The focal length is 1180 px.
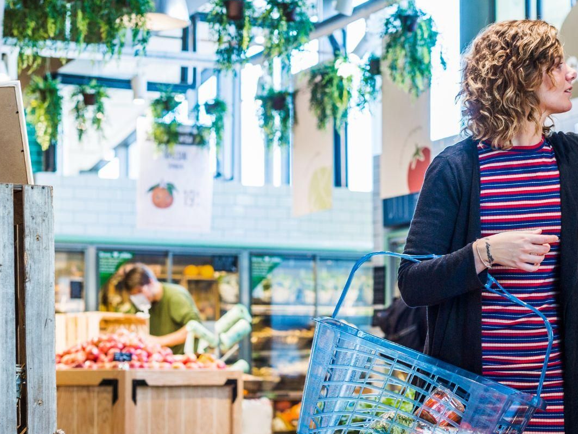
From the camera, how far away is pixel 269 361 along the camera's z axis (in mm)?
11295

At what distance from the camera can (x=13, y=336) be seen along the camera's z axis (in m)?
2.85

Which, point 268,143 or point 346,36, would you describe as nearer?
point 268,143

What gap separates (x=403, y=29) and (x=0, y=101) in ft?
15.7

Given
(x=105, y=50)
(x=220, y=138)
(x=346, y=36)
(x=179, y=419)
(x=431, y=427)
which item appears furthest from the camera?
(x=346, y=36)

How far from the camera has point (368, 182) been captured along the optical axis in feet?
39.3

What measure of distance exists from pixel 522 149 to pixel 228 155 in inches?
446

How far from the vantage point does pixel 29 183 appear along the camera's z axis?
9.88 ft

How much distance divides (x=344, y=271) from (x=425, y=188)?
9.19m

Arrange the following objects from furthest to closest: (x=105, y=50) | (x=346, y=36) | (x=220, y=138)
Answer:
(x=346, y=36) > (x=220, y=138) > (x=105, y=50)

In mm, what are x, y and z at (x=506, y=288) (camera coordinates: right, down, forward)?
(462, 151, 2471)

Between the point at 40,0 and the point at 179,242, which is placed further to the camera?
the point at 179,242

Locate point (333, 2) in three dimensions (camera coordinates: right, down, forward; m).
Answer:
(0.36, -1.73, 9.57)

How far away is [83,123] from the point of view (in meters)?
9.72

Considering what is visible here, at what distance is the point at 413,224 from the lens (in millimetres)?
2577

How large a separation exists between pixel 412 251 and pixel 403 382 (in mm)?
310

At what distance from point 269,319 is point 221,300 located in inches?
19.9

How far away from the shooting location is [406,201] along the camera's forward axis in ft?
35.1

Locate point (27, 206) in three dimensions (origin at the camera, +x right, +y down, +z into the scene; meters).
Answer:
(-0.63, -0.02, 2.89)

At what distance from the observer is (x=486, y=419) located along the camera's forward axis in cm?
230

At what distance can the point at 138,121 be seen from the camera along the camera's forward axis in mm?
10841

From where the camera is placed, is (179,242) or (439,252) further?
(179,242)

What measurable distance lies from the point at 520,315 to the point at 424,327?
12.7ft
